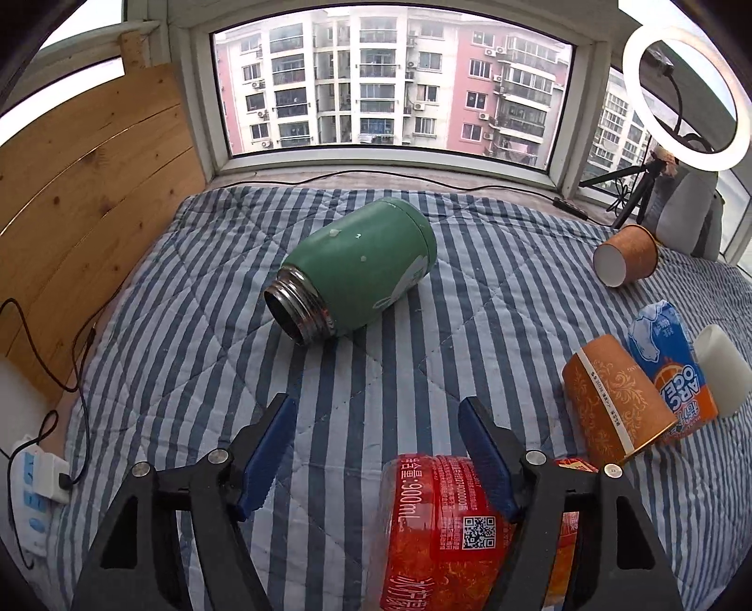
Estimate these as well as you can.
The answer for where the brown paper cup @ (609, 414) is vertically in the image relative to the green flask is down.
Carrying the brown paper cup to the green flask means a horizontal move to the left in the frame.
